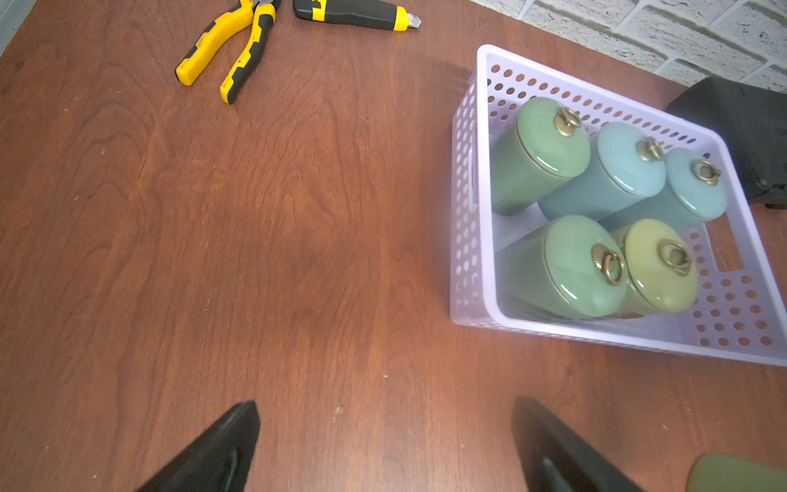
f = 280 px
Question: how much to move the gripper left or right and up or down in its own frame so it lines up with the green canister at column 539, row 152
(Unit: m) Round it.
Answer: right 0.13 m / up 0.05 m

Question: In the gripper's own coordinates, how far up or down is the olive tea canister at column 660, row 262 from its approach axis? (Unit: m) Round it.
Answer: down 0.02 m

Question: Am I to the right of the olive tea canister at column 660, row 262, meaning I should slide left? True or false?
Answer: false

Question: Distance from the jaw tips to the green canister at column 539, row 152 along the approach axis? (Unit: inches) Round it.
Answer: roughly 7 in

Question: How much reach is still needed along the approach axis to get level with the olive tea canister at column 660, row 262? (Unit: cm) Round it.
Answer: roughly 14 cm

